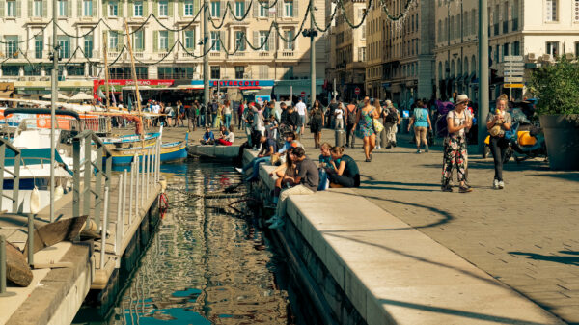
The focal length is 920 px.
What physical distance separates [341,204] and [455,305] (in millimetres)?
6332

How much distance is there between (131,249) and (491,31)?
53.2 m

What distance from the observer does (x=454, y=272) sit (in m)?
7.95

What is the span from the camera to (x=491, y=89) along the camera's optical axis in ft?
182

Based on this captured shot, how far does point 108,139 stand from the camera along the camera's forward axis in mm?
31797

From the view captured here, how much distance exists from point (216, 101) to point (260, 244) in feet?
117

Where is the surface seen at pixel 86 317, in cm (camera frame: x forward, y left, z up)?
(990, 219, -167)

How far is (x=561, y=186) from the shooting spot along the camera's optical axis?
15.2 metres

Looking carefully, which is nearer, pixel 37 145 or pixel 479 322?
pixel 479 322

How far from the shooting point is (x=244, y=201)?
20.6 meters

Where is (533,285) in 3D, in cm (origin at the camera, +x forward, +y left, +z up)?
(748, -198, -101)

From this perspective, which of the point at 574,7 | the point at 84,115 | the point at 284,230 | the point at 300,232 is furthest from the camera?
the point at 574,7

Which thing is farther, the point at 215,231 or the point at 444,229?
the point at 215,231

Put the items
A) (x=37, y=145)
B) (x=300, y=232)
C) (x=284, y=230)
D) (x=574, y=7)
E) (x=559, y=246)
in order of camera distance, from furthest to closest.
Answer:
(x=574, y=7), (x=37, y=145), (x=284, y=230), (x=300, y=232), (x=559, y=246)

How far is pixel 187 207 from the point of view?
20.1 metres

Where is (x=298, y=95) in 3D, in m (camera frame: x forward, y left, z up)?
(75.06, -0.75, 5.44)

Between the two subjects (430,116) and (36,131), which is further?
(430,116)

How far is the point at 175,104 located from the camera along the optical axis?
74688 mm

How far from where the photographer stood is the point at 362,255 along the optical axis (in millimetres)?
8695

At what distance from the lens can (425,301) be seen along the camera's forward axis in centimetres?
686

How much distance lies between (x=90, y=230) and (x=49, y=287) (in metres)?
2.60

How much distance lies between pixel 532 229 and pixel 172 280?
185 inches

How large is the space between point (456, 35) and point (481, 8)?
50482mm
